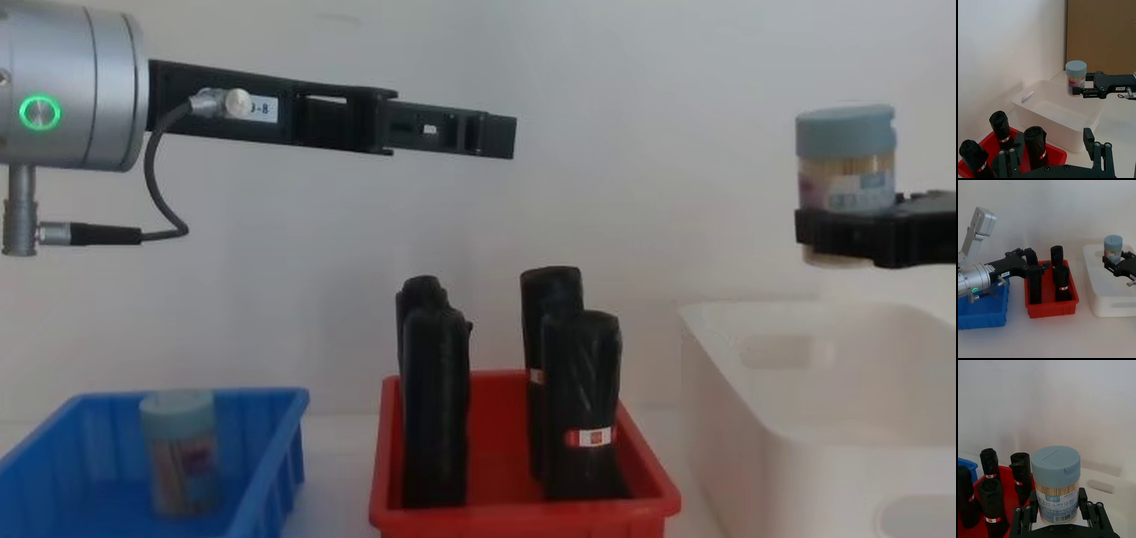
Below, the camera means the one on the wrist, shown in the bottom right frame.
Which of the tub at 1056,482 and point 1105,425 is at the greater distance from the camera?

The more distant is point 1105,425.

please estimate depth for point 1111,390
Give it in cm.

I'd say 35.4 cm.

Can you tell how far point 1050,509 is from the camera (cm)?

Estimated at 13.4 cm.

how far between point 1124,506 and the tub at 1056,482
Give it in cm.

Straight line: 35.4 cm.

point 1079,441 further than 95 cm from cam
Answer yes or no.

No

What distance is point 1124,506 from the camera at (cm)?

I'd estimate 37.9 cm.

